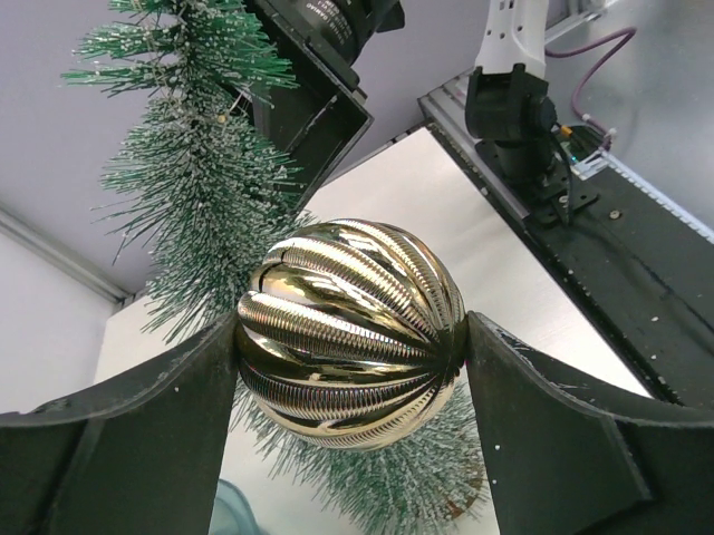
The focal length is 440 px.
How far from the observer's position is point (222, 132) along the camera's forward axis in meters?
0.174

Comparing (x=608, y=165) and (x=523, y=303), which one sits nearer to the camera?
(x=523, y=303)

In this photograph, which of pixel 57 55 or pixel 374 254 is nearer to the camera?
pixel 374 254

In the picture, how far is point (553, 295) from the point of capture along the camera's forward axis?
456 millimetres

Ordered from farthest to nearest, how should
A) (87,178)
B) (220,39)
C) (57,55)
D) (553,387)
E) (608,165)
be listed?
(87,178) > (57,55) > (608,165) > (220,39) > (553,387)

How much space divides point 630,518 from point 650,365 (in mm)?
379

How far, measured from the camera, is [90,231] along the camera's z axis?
81.8cm

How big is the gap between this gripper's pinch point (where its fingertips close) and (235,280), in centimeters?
8.0

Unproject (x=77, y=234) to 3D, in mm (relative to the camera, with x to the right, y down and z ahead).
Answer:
(-535, -68, 816)

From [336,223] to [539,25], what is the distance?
0.430 meters

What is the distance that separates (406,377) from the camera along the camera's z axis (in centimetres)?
12.4

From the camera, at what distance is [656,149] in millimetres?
501

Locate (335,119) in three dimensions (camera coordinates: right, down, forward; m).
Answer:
(-0.014, -0.083, 0.238)

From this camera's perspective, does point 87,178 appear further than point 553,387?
Yes

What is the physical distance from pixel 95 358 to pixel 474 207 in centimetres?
71.0

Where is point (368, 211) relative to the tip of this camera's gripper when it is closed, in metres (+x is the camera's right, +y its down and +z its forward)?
(0.014, -0.110, 0.526)

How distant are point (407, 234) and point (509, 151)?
0.425 metres

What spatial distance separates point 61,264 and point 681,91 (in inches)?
40.58

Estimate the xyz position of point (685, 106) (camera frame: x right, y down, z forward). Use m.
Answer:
(0.391, -0.198, 0.520)

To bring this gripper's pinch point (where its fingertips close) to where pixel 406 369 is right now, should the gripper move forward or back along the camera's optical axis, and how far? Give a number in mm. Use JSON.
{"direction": "back", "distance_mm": 26}

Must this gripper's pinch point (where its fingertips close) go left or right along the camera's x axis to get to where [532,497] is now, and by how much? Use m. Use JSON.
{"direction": "right", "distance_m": 0.038}

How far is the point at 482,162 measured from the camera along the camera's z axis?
0.619 metres

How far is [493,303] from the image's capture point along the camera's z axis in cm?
48.2

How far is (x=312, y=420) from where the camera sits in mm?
126

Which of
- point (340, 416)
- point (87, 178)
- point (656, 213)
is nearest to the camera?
point (340, 416)

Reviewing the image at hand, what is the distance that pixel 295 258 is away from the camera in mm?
133

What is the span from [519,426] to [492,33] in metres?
0.465
